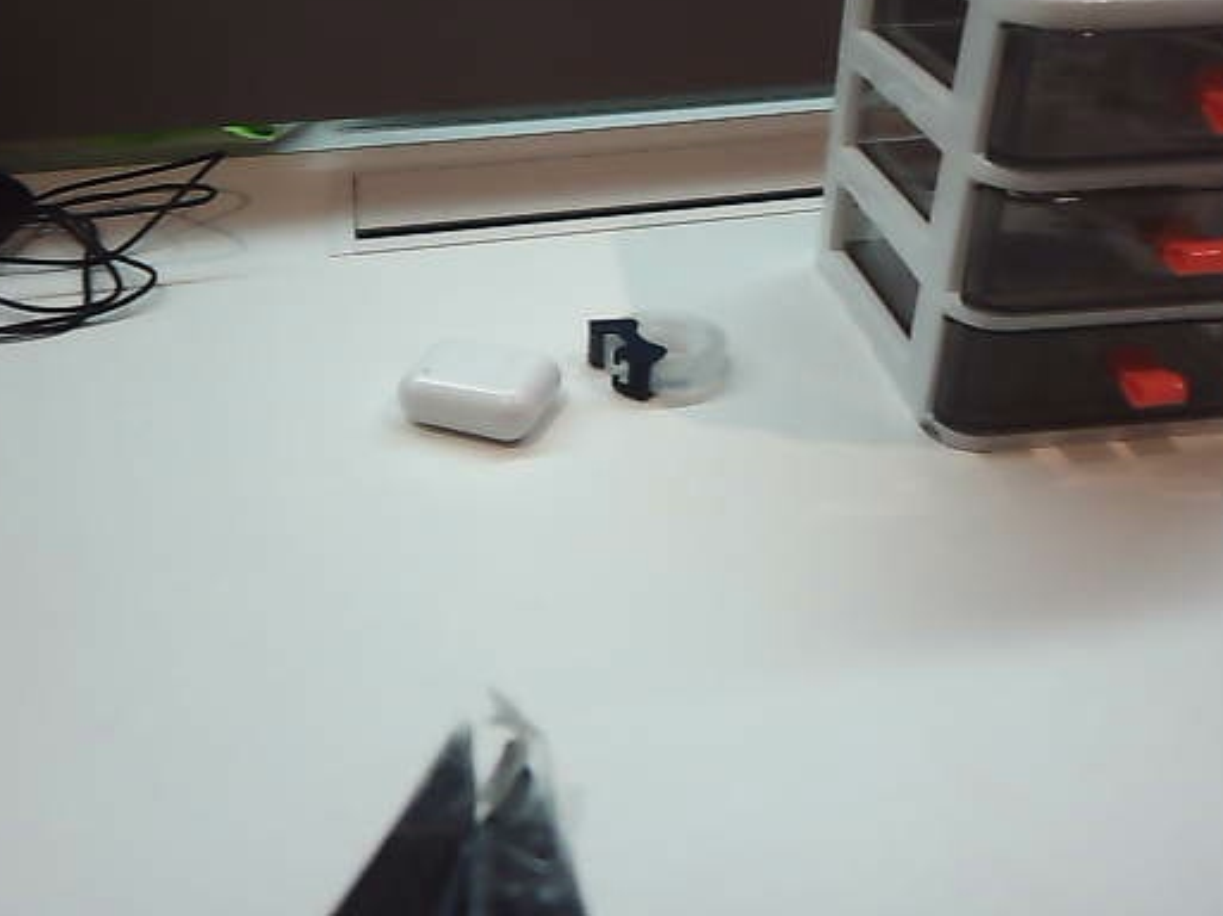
[request] Measure the straight-line distance from the drawer @ 1121,246 to the small white case @ 468,385. I need it in m.
[reply] From the drawer @ 1121,246 to the small white case @ 468,385 it is 0.226 m.
[request] Estimate the physical length of the small white case from the picture. I need it in m.
[reply] The estimate for the length of the small white case is 0.053 m.
[request] How far is the small white case from me, looking through this camera, in m?
[reply] The small white case appears at a camera distance of 0.392 m.
